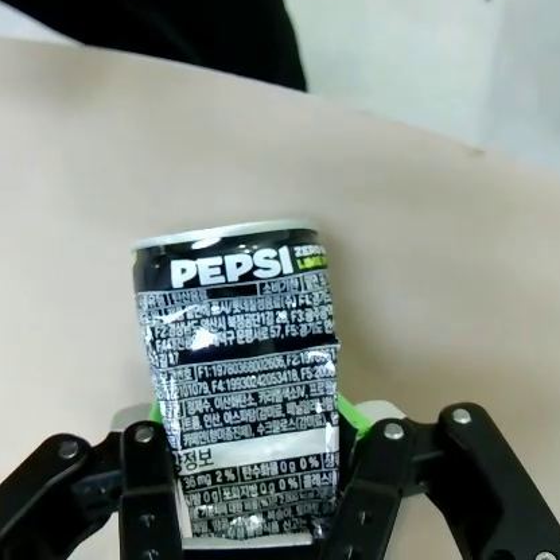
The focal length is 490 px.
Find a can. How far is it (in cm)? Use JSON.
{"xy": [233, 298], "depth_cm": 10.8}
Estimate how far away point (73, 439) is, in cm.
10.6
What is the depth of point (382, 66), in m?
1.00
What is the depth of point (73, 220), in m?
0.17
